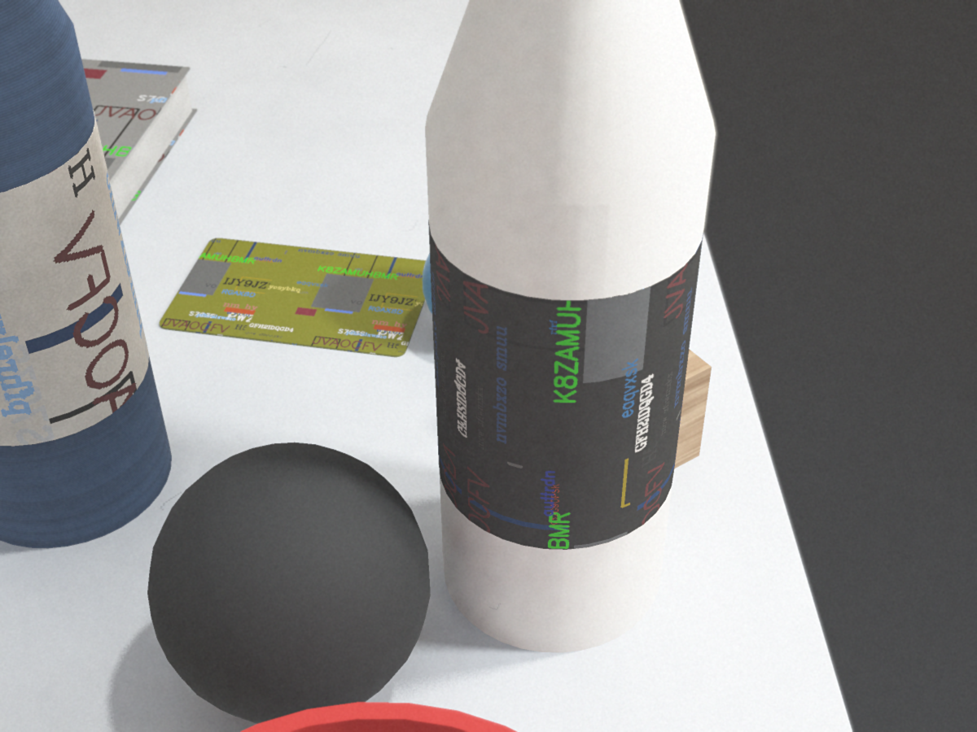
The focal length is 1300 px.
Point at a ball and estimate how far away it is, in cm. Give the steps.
Pixel: (288, 581)
Edges: (149, 606), (427, 551)
Apparent size = √((427 - 149)² + (606 - 551)²) = 283 px
Actual size ≈ 6.4 cm
Depth = focal length × actual size / apparent size = 1300 × 6.4 / 283 = 29.4 cm
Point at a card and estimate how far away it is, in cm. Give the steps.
Pixel: (300, 297)
Edges: (183, 283), (421, 309)
Apparent size = √((421 - 183)² + (309 - 283)²) = 239 px
Actual size ≈ 8.6 cm
Depth = focal length × actual size / apparent size = 1300 × 8.6 / 239 = 46.8 cm
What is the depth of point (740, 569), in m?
0.357
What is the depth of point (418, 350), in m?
0.430
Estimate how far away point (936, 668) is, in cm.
123.1
